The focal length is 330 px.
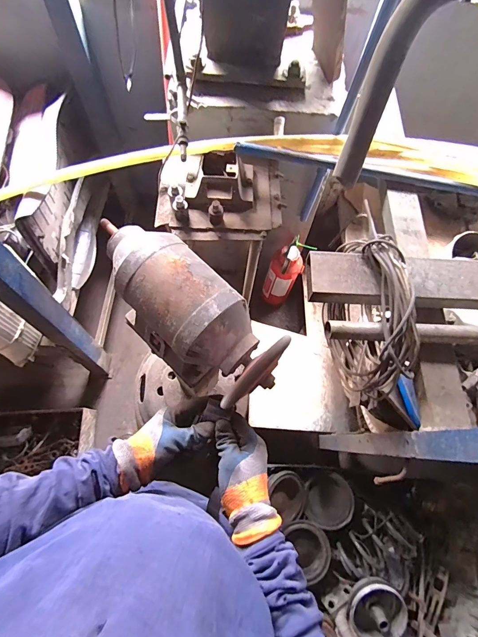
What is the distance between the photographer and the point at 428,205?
1489 millimetres

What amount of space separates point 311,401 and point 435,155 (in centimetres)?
94.1

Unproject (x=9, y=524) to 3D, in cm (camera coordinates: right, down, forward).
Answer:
(-24.0, 21.5, 34.9)

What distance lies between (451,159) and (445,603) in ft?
4.982

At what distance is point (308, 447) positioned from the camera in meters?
1.449

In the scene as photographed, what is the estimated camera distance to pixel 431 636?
1124 mm

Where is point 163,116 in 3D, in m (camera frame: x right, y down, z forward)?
(-0.163, -0.436, 0.697)

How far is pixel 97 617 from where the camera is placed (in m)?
0.248

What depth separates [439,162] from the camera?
2.682 ft

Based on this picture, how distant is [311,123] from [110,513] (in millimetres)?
982

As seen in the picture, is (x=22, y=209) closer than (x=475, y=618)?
Yes

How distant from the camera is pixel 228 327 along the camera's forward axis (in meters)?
0.435

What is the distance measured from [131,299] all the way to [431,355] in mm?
673

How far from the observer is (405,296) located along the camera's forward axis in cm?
61.4

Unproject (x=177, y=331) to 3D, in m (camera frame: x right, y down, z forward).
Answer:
(-0.082, 0.016, 0.436)

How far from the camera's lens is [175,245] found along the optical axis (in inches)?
18.40

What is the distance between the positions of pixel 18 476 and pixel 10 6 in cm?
146.9

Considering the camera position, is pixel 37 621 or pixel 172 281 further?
pixel 172 281

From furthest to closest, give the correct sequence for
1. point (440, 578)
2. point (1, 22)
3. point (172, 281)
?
1. point (440, 578)
2. point (1, 22)
3. point (172, 281)

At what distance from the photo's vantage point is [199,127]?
0.912 metres

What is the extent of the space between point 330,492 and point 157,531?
3.961ft

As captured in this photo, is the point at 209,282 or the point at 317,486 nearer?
the point at 209,282

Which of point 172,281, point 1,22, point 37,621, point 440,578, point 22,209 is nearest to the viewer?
point 37,621
